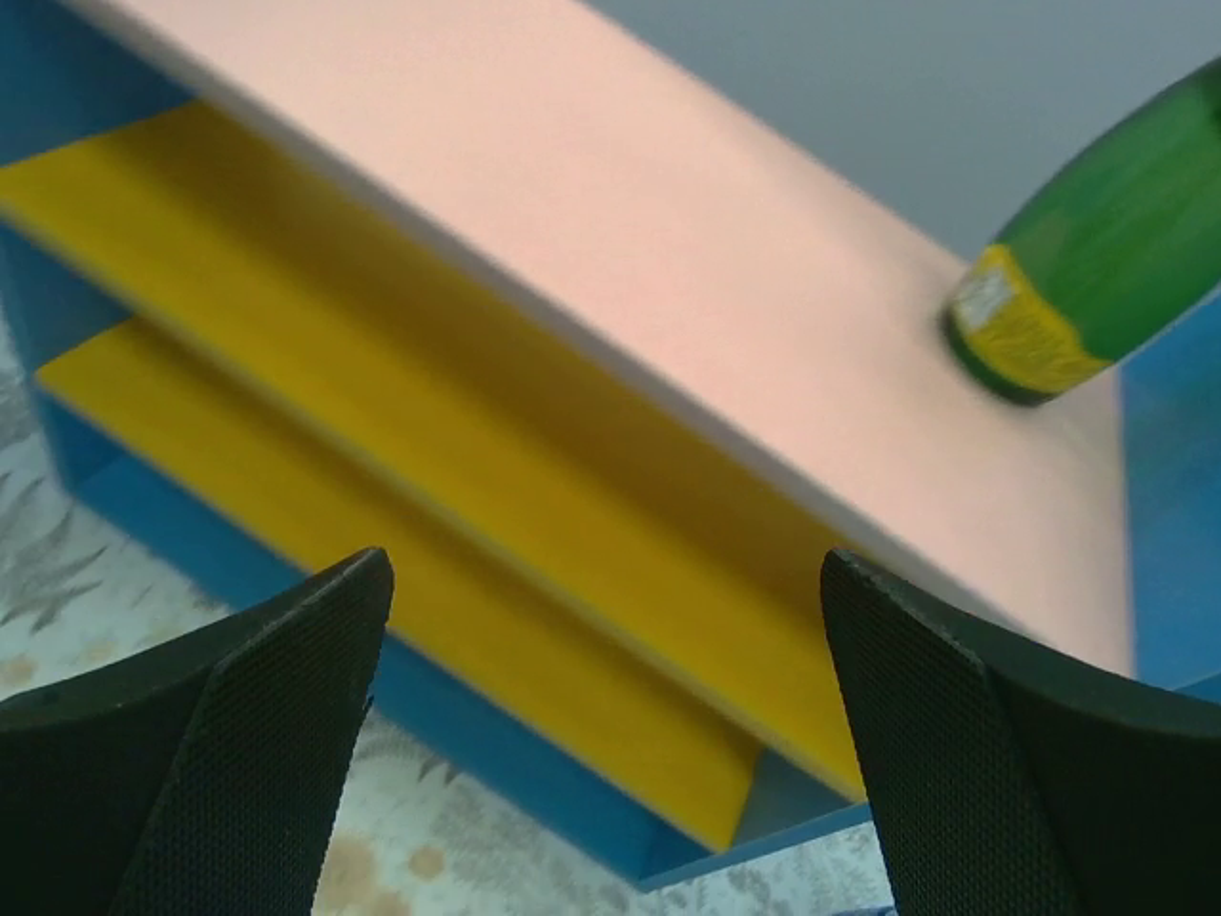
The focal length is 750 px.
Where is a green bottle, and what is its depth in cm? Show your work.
Pixel: (1078, 268)
Opposite edges: (1061, 171), (1174, 320)
Apparent span = √((1174 - 1061)² + (320 - 171)²) = 187 px
True span ≈ 6.6 cm
Depth = focal length × true span / apparent span = 750 × 6.6 / 187 = 26.5 cm
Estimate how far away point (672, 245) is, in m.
0.27
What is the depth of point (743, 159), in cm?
33.5
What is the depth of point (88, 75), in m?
0.35
